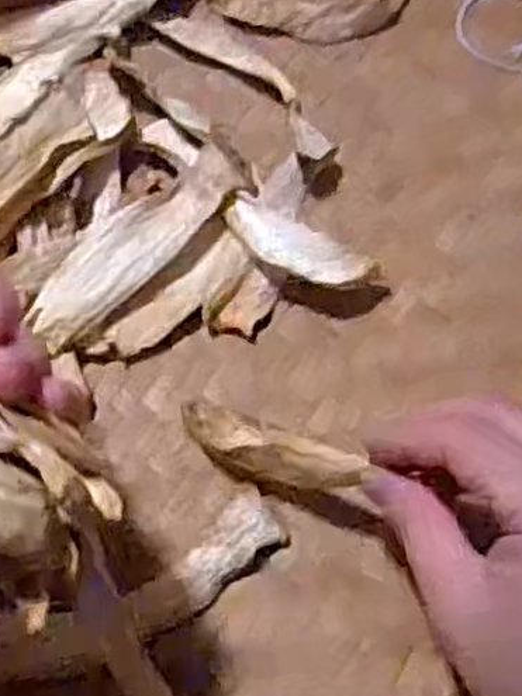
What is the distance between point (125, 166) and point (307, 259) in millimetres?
93

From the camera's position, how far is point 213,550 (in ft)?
1.184

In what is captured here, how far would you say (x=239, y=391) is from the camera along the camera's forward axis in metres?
0.399

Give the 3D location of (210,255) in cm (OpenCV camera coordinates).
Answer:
(-2.2, -4.0, 40.3)

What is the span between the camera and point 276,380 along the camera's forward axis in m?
0.403

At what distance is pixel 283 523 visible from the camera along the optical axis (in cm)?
37.5

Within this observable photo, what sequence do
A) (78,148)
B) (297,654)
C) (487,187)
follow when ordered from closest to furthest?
(297,654) < (78,148) < (487,187)

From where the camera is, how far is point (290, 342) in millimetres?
409

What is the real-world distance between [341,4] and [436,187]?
0.103 m

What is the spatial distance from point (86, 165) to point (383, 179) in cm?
13.9

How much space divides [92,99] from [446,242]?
0.173 meters

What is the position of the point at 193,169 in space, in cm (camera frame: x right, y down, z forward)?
(-3.0, -7.9, 41.2)

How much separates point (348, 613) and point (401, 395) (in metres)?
0.091

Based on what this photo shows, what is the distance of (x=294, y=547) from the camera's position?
1.223ft

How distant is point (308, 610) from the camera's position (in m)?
0.368

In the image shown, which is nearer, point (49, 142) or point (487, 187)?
point (49, 142)

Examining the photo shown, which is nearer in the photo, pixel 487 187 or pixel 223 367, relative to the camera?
pixel 223 367

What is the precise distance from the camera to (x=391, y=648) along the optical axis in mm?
367

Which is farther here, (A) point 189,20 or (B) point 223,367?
(A) point 189,20

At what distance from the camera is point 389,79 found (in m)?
0.461

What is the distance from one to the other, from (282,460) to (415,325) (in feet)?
0.336

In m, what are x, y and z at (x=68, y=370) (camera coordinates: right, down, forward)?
(-0.079, 0.009, 0.386)

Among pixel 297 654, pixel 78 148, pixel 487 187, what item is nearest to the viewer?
pixel 297 654
